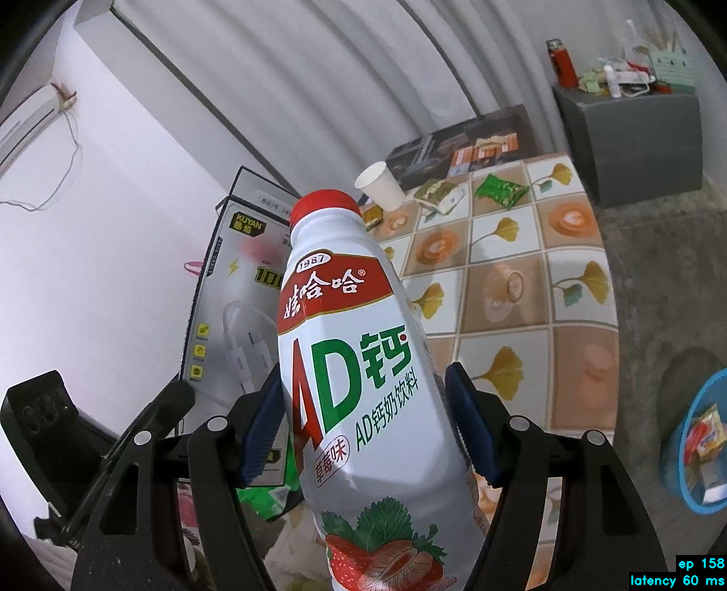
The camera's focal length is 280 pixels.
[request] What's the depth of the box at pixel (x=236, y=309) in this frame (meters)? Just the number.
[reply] 0.15
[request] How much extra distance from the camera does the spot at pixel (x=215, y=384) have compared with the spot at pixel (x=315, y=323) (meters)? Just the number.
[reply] 0.04
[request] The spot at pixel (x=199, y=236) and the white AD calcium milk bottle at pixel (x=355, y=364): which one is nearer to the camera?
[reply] white AD calcium milk bottle at pixel (x=355, y=364)
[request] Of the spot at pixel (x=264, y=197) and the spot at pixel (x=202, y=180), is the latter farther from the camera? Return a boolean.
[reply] True
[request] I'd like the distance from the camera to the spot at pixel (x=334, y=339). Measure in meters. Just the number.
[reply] 0.09
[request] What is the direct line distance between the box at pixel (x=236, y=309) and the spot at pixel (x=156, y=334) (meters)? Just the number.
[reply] 1.60
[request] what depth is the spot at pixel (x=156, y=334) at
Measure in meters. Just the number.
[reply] 1.24
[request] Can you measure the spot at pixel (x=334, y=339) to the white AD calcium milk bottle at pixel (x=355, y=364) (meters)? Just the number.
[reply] 0.01
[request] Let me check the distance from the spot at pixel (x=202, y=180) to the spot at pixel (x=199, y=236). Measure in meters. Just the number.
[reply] 0.47
